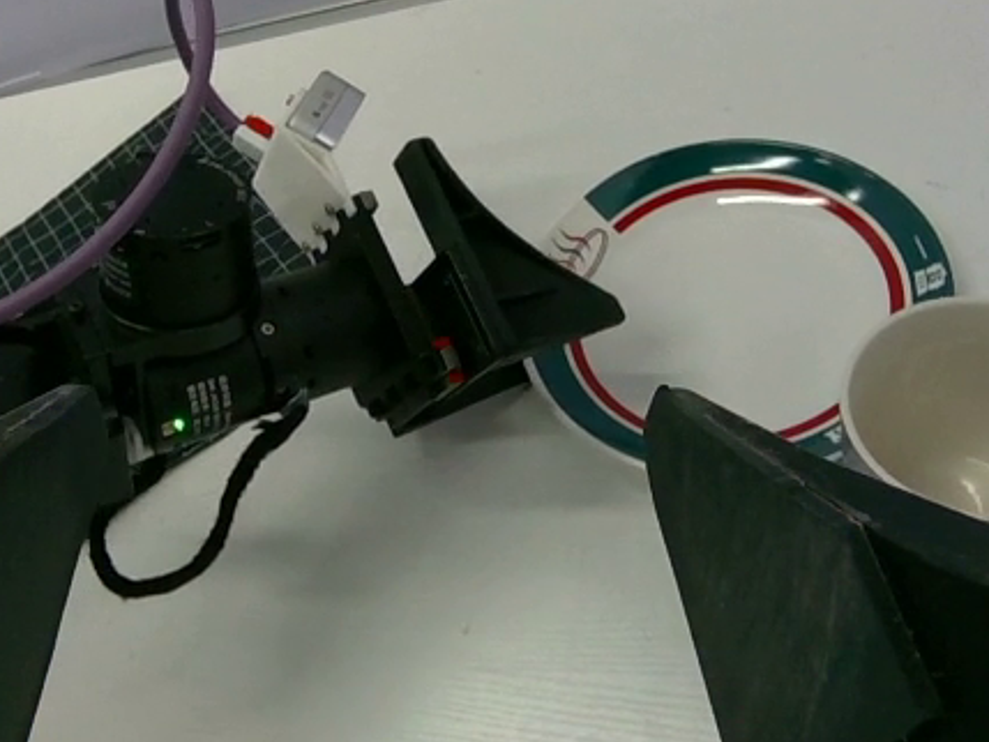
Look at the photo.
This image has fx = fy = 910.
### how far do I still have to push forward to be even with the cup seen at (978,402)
0.099 m

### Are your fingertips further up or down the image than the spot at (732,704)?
Up

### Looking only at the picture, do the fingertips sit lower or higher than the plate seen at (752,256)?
Lower

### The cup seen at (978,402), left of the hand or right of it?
Right

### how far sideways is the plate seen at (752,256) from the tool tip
0.196 m to the right

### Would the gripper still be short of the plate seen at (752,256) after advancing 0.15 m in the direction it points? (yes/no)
Yes

